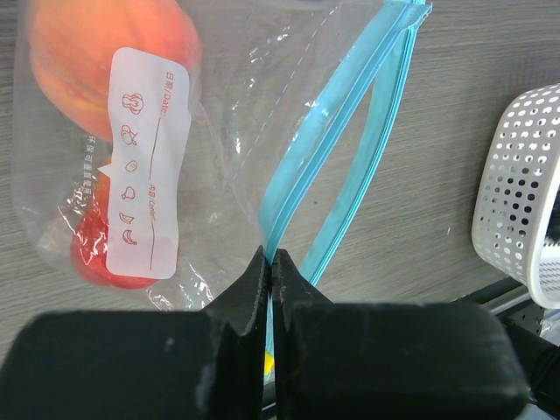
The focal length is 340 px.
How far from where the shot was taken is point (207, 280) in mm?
271

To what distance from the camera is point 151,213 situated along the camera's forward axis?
0.20 metres

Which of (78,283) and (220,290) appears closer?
(78,283)

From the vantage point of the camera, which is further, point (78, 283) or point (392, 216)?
point (392, 216)

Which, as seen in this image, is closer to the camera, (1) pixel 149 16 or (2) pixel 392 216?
(1) pixel 149 16

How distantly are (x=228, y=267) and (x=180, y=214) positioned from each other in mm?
58

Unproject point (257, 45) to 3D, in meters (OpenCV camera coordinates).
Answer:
(-0.016, -0.117, 0.242)

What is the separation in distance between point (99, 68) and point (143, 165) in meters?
0.06

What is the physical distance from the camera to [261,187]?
27.0cm

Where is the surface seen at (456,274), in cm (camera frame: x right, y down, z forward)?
(20.6, 7.3, 40.1)

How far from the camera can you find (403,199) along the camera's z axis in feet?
1.10

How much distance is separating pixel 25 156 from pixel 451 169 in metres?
0.36

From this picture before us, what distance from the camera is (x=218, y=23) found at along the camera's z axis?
22.7 cm

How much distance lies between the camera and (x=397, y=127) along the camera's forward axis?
0.31m

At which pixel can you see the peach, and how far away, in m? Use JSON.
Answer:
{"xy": [70, 52], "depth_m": 0.187}

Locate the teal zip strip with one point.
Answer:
[343,122]

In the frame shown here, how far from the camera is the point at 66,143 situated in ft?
0.68

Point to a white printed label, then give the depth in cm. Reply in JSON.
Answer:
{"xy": [140, 166], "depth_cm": 19.9}

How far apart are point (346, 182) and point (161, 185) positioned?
0.513 ft

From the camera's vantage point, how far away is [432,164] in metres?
0.34
